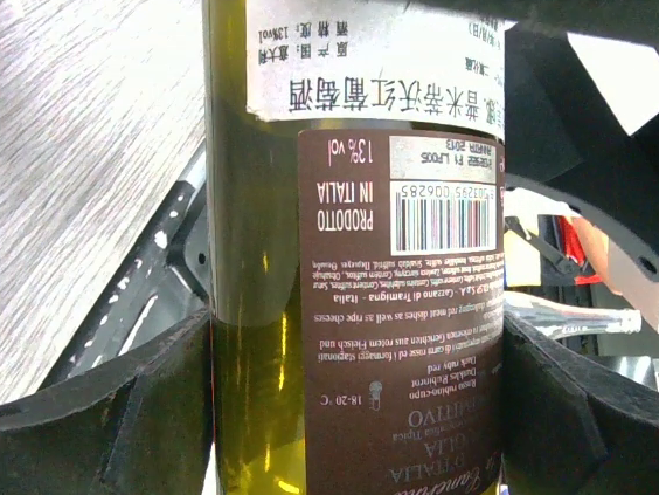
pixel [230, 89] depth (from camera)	4 in
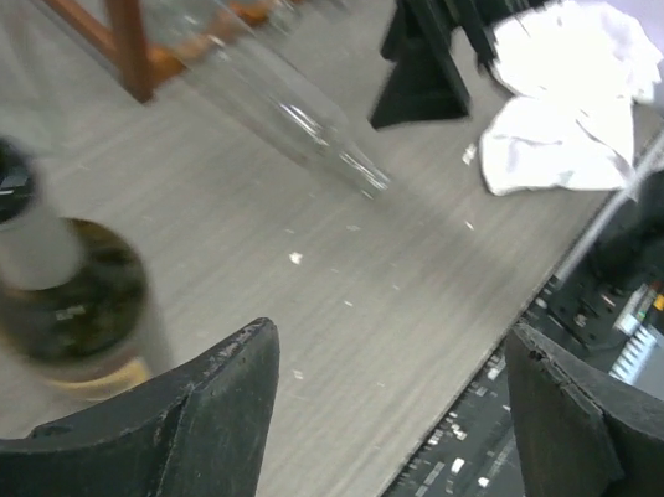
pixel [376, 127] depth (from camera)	16 in
